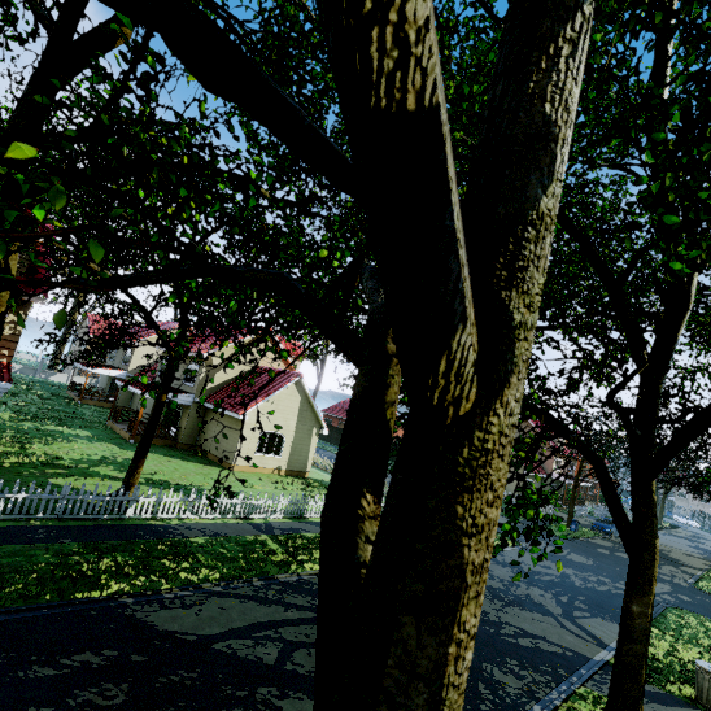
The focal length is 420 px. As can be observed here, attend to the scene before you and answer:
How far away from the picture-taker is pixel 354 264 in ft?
17.9

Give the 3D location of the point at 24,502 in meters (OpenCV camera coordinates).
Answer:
(-10.21, 4.54, 12.82)

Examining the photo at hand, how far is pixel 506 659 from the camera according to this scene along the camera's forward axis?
10.9 meters

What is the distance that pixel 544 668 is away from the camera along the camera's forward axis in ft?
36.0

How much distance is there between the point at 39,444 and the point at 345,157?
23824 mm

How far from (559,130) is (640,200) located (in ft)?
10.8

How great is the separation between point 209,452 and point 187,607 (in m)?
17.7

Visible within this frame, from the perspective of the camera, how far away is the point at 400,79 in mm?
1166

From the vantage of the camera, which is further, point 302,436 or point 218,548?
point 302,436

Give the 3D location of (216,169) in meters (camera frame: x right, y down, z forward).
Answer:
(-3.93, -5.25, 11.78)

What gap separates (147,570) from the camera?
10.9 meters

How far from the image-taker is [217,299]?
318 inches

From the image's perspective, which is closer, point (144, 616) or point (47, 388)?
point (144, 616)

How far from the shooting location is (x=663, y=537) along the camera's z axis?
46.4 m

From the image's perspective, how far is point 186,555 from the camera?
40.1 feet

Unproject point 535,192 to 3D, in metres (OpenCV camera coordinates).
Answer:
(0.85, -0.77, 1.96)

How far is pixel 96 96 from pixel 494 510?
23.7 ft

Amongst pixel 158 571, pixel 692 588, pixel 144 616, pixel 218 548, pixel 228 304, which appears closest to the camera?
pixel 228 304

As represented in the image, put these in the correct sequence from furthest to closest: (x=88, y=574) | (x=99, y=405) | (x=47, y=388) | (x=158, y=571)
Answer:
(x=47, y=388) → (x=99, y=405) → (x=158, y=571) → (x=88, y=574)

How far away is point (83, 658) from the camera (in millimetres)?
7357

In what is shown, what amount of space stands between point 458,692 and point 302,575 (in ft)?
42.4

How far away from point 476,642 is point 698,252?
1129cm

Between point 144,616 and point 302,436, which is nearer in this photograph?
point 144,616
